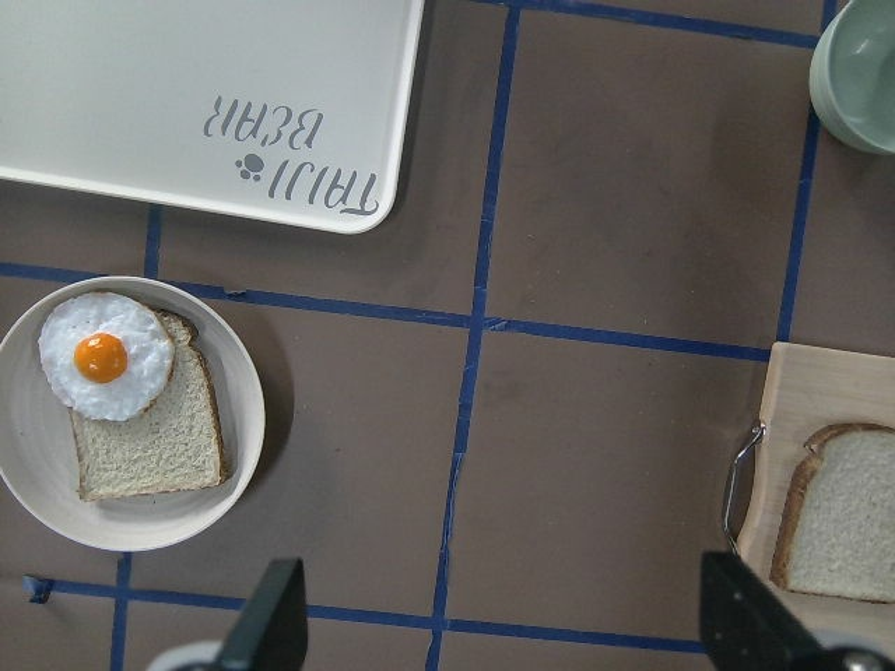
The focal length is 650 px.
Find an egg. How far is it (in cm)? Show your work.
Pixel: (106, 348)
Edges: (43, 325), (163, 385)
Size in pixels = √((163 − 43)² + (385 − 325)²) = 134 px
True size ≈ 9.3 cm
Depth = focal length × true size / size in pixels = 650 × 9.3 / 134 = 45.1 cm
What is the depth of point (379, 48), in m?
0.469
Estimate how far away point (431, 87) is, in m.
0.474
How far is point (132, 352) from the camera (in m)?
0.454
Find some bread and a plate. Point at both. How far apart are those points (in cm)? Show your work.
Bread: pixel (834, 551), depth ≈ 48.8 cm
Plate: pixel (38, 462), depth ≈ 47.4 cm
Gap in the image plane ≈ 59.5 cm
Depth gap = 48.8 − 47.4 = 1.4 cm
Total distance = √(gap in the image plane² + depth gap²) = √(59.5² + 1.4²) = 59.5 cm
